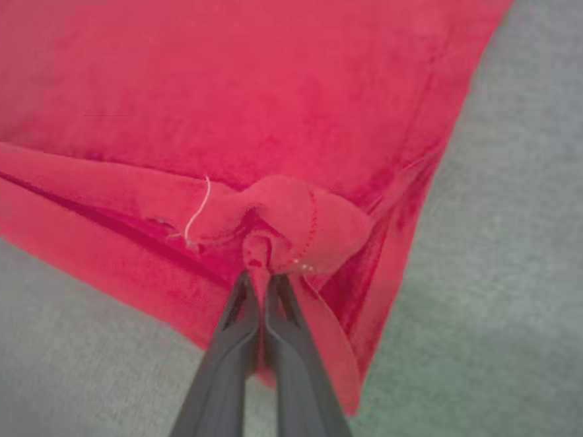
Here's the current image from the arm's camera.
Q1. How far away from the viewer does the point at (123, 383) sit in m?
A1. 0.164m

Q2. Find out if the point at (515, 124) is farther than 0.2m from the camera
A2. no

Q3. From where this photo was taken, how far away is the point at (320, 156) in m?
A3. 0.158m

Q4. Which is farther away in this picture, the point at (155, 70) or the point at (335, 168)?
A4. the point at (155, 70)

